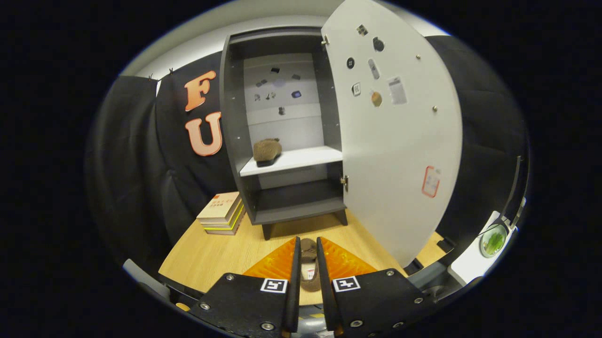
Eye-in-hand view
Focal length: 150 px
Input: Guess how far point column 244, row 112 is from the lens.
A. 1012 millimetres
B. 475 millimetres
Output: B
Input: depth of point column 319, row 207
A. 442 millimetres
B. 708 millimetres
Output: A
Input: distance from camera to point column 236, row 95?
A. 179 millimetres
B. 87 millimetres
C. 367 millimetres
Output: C
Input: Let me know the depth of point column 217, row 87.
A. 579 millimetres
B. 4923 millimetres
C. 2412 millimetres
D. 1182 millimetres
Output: A
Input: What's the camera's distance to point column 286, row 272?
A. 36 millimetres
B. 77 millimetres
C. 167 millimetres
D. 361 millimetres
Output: B
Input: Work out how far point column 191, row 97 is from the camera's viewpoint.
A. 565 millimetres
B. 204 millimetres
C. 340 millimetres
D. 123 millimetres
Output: A
